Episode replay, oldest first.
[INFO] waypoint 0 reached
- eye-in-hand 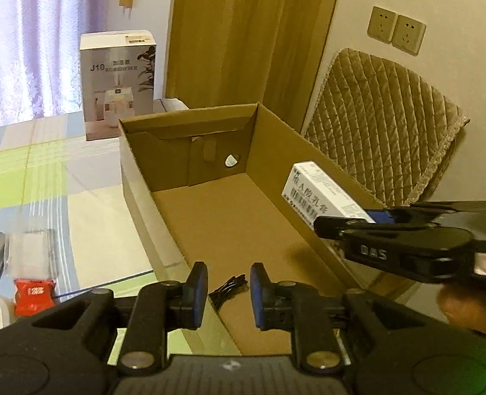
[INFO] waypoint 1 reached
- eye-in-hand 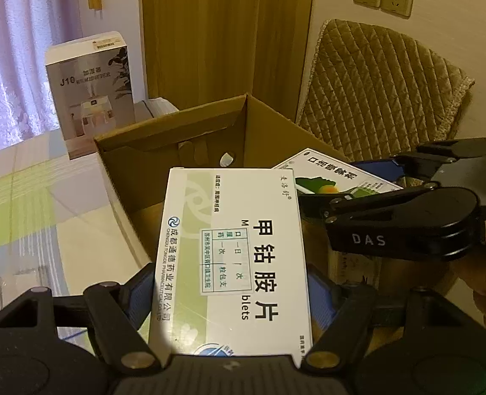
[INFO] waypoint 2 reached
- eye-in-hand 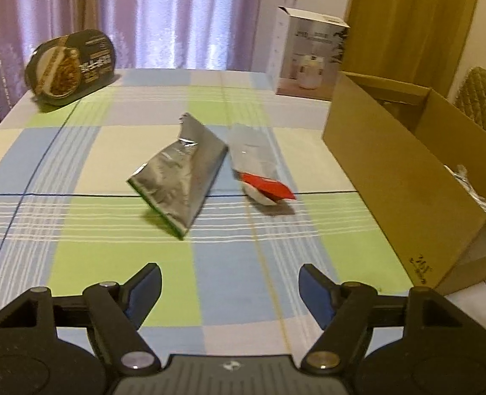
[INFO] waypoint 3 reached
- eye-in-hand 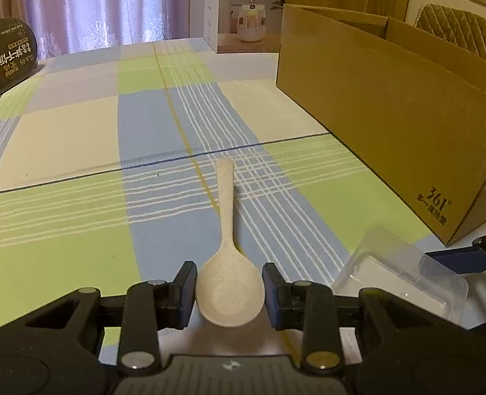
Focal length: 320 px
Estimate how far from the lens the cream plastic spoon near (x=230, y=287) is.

Approximately 155 mm.

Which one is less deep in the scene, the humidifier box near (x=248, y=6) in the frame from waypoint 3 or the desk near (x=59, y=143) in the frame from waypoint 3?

The desk.

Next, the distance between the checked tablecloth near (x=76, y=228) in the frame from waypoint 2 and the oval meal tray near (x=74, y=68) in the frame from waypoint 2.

Approximately 363 mm.

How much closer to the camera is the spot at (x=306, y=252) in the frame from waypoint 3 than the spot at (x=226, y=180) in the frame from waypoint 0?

290 mm.

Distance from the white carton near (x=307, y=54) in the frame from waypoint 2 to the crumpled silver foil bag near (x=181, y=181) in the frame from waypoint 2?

Approximately 432 mm.

